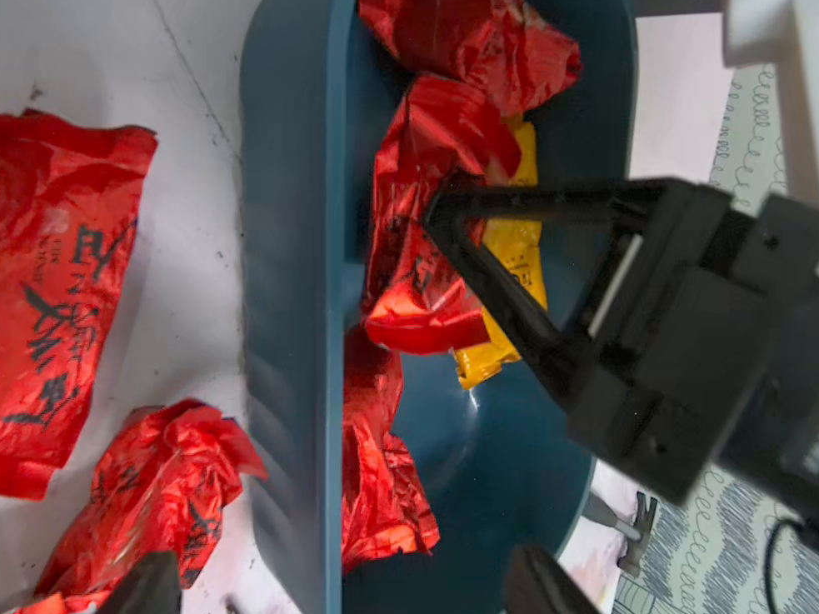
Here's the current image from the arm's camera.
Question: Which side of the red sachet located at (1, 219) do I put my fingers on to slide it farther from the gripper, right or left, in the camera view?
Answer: right

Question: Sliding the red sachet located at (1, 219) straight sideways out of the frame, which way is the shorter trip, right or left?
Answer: left

